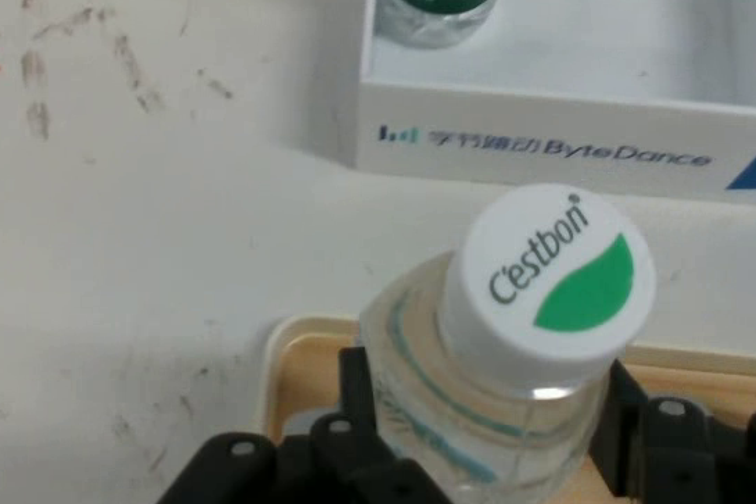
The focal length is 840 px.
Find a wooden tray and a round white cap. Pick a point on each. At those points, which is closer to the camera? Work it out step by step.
Wooden tray: at (735, 388), depth ≈ 38.3 cm
Round white cap: at (548, 295), depth ≈ 14.1 cm
Depths: 14.1 < 38.3
Closer: round white cap
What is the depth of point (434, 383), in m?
0.163
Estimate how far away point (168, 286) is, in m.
0.397
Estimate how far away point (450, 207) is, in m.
0.412
